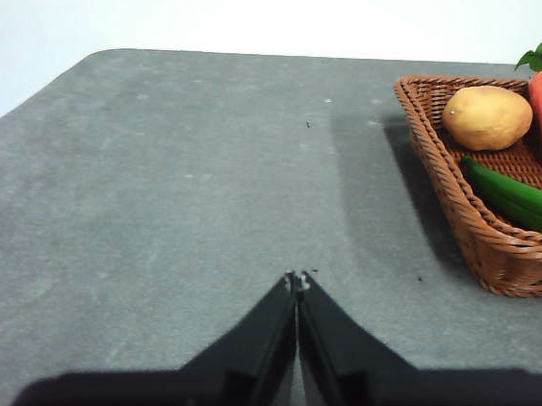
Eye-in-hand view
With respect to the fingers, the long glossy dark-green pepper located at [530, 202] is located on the right.
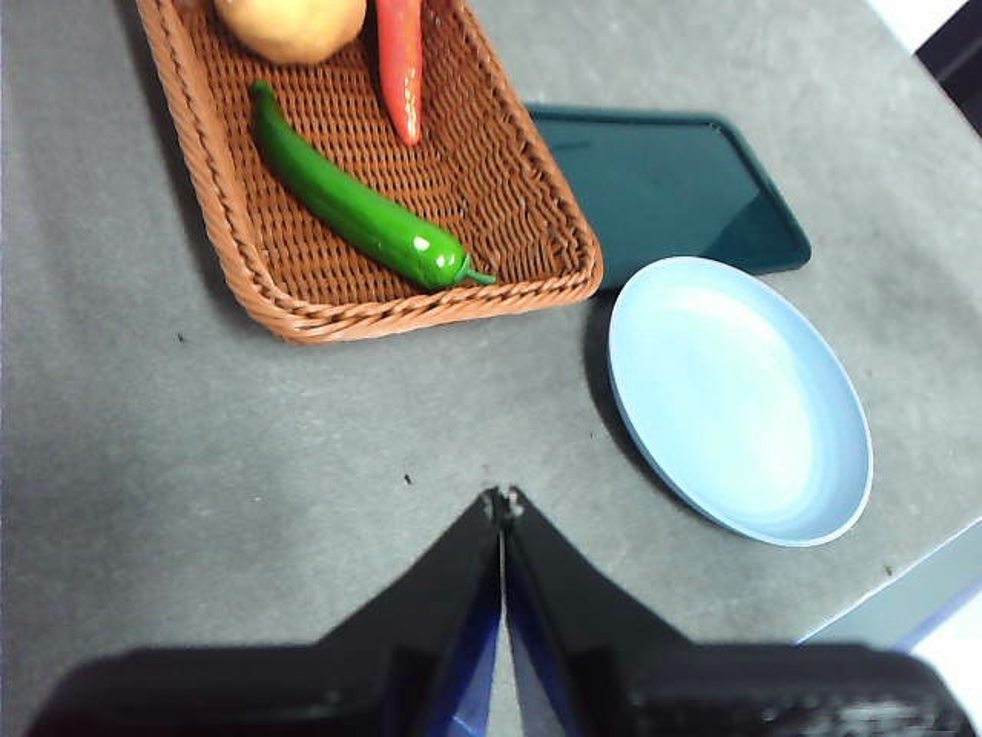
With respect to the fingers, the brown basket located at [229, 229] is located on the left.
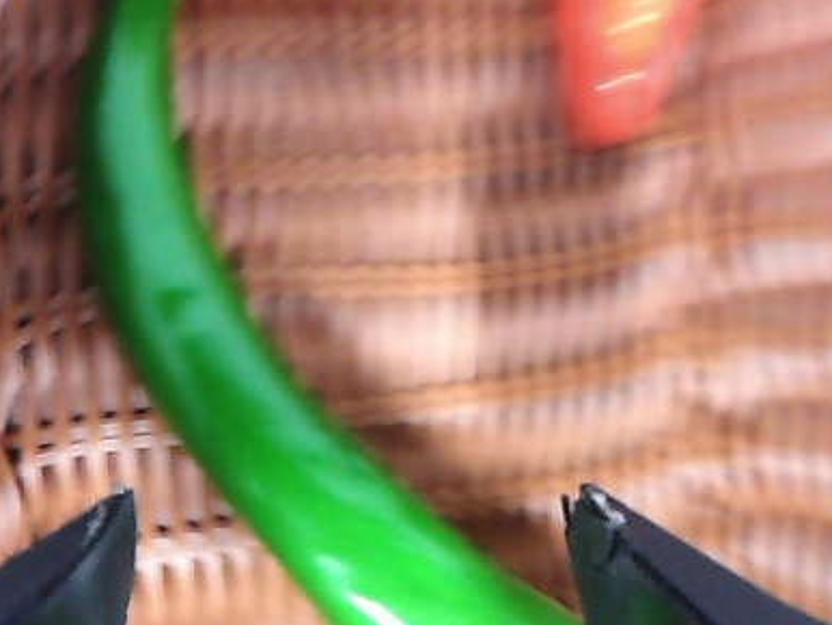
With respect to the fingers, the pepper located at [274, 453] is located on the left.
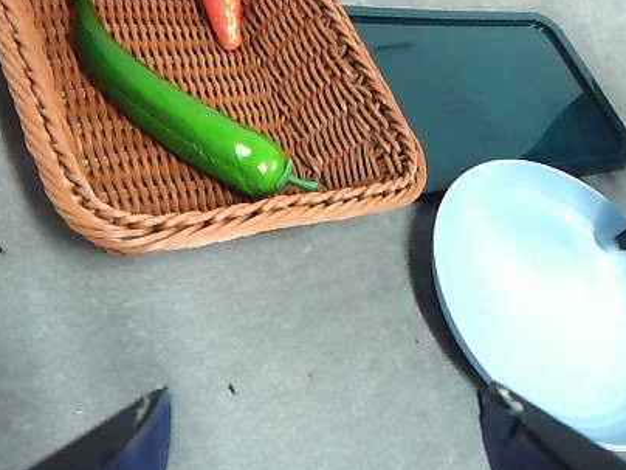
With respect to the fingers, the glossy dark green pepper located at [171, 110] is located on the left.
